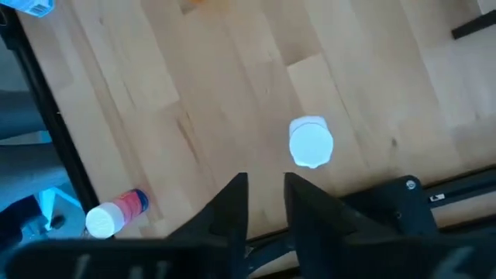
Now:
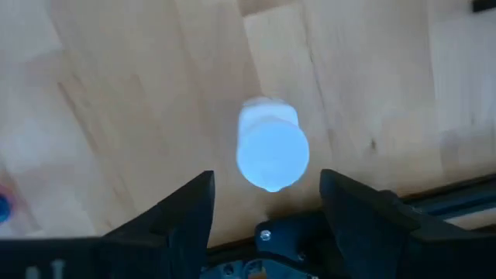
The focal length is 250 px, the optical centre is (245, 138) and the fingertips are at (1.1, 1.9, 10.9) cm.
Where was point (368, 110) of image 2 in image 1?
[384, 118]
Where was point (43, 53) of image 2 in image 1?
[168, 103]
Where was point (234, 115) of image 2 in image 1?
[287, 129]
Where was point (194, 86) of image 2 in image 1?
[258, 113]
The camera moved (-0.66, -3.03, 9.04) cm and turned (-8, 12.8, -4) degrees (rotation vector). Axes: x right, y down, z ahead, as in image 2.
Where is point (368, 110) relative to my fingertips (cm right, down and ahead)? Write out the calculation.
Match in image 1: (384, 118)
Lens distortion: small
Without the rotation = (384, 118) rotated by (8, -12.8, 4) degrees = (322, 93)
Disparity in x = 322 − 368 = -46 px
Pixels from centre = 322 − 245 = 77 px
Depth = (focal length × move right − pixels from centre × move ahead) ÷ disparity = (250 × (-0.66) − 77 × 9.04) ÷ (-46) = (-165 − 696.08) ÷ (-46) = -861.08 ÷ (-46) = 18.7 cm
Right of the camera = (x − centre x) × depth ÷ focal length = (368 − 245) × 18.7 ÷ 250 = 9.2 cm
Down from the camera = (y − centre y) × depth ÷ focal length = (110 − 138) × 18.7 ÷ 250 = -2.1 cm
Offset = (right, down, depth) − fingertips = (9.2, -2.1, 18.7) − (1.1, 1.9, 10.9) = (8.1, -4.0, 7.8) cm
Would the fingertips close on that exact spot? no
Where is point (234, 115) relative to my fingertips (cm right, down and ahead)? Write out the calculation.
Match in image 1: (287, 129)
Lens distortion: small
Without the rotation = (287, 129) rotated by (8, -12.8, 4) degrees = (233, 95)
Disparity in y = 95 − 115 = -20 px
Pixels from centre = 95 − 138 = -43 px
Depth = (focal length × move down − pixels from centre × move ahead) ÷ disparity = (250 × (-3.03) − (-43) × 9.04) ÷ (-20) = (-757.5 − (-388.72)) ÷ (-20) = -368.78 ÷ (-20) = 18.4 cm
Right of the camera = (x − centre x) × depth ÷ focal length = (234 − 245) × 18.4 ÷ 250 = -0.8 cm
Down from the camera = (y − centre y) × depth ÷ focal length = (115 − 138) × 18.4 ÷ 250 = -1.7 cm
Offset = (right, down, depth) − fingertips = (-0.8, -1.7, 18.4) − (1.1, 1.9, 10.9) = (-1.9, -3.6, 7.5) cm
Would the fingertips close on that exact spot? no
